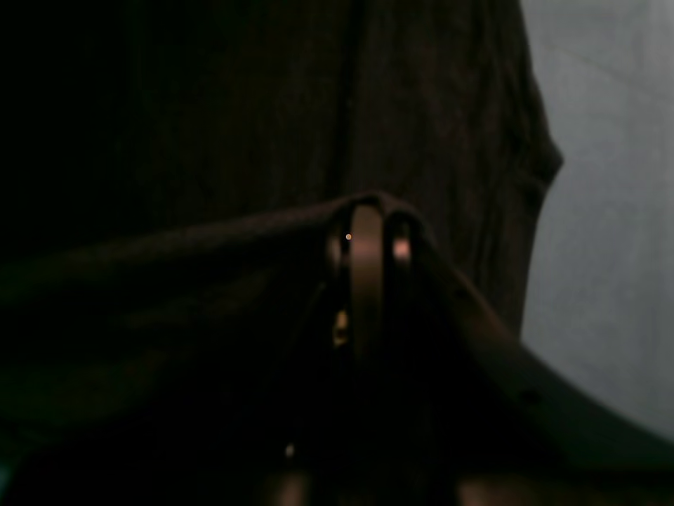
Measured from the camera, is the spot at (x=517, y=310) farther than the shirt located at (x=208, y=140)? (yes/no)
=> no
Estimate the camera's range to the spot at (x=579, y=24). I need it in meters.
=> Approximately 0.193 meters.
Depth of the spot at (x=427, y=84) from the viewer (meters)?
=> Around 0.197 meters.
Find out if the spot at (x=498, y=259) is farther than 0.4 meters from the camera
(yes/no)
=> no
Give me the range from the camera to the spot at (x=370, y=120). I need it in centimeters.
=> I'd estimate 19.7 centimeters.
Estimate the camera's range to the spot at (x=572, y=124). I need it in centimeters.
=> Approximately 18.7 centimeters.
